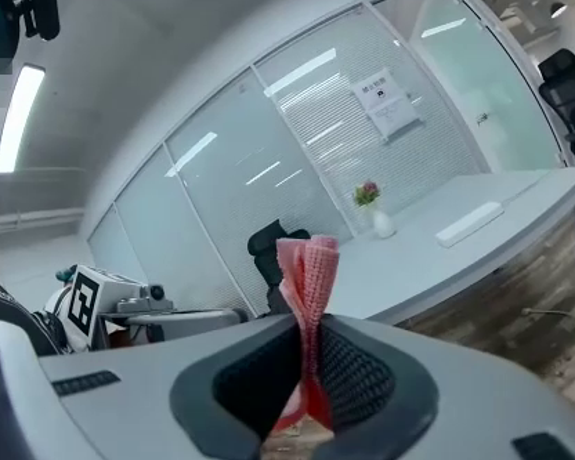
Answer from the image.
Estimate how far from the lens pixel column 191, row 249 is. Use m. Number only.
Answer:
1.985
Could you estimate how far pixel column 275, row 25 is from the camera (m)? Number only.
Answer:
1.394
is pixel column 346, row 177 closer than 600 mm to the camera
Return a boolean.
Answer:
False
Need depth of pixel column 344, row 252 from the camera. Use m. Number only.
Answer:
1.294
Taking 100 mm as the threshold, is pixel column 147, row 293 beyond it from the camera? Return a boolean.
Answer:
True
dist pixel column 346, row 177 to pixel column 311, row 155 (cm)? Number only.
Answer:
31.4
